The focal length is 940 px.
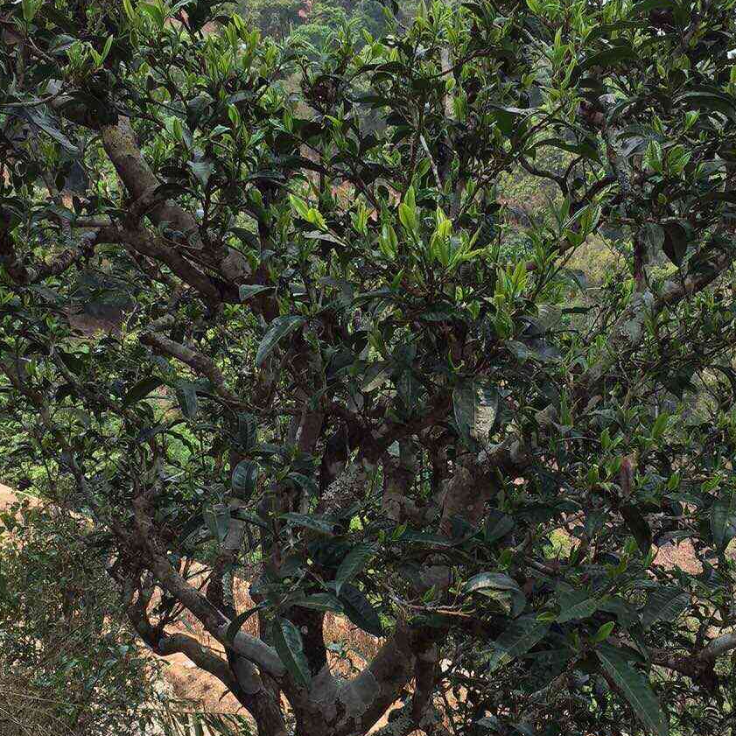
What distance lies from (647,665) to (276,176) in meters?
1.37

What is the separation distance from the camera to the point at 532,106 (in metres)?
2.59

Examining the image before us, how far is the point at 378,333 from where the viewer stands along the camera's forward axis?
1813mm

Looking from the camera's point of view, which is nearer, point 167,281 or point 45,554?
point 167,281

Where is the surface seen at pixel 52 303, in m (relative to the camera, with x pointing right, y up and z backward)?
(-0.80, 0.16, -2.43)

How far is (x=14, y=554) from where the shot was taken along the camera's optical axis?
6645 mm

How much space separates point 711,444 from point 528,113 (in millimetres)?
1049

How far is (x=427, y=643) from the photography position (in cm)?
231

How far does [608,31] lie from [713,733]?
225 centimetres

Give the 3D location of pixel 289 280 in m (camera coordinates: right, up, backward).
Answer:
(-0.20, 0.22, -2.38)

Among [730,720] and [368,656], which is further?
[368,656]

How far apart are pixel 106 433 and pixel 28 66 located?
133 cm

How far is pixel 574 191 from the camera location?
2498 millimetres

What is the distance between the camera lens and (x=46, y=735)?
3.50m

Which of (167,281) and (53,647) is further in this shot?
(53,647)

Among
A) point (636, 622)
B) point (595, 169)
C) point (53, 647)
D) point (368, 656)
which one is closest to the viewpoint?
point (636, 622)

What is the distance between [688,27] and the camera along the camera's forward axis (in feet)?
7.57

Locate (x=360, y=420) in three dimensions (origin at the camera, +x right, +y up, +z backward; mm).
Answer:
(-21, -146, -2603)

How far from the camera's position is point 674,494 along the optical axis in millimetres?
1791

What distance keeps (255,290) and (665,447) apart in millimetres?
1076

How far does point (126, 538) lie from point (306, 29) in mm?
50485

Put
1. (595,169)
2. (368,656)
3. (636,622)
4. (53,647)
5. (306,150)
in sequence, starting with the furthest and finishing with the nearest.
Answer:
1. (368,656)
2. (306,150)
3. (53,647)
4. (595,169)
5. (636,622)

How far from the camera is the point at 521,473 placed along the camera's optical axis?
216 centimetres
